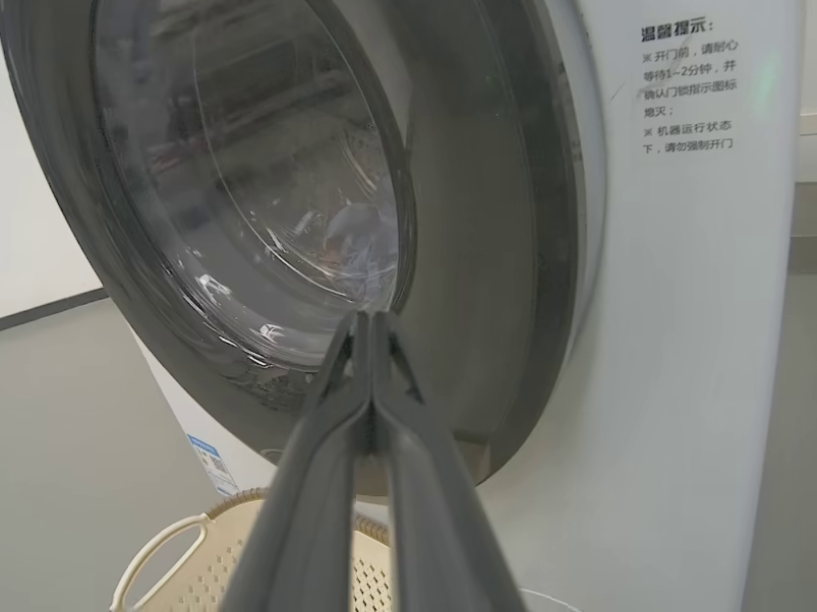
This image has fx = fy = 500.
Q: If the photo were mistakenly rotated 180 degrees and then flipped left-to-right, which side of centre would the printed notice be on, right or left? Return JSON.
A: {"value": "right"}
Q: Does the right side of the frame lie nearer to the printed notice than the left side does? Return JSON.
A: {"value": "yes"}
